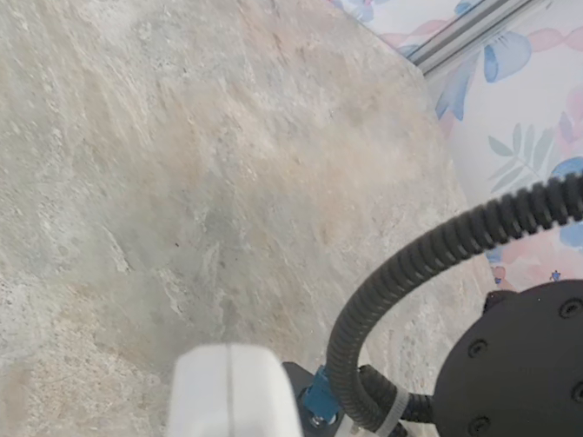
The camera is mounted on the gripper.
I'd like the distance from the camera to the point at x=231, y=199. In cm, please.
Roughly 39.7 cm
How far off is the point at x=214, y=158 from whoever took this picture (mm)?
Roughly 401 mm
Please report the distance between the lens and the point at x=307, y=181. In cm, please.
Roughly 49.1 cm
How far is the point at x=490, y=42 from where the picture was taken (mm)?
Roughly 883 mm
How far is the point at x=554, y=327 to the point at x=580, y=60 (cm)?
Roughly 73.5 cm
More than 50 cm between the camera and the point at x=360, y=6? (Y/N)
Y
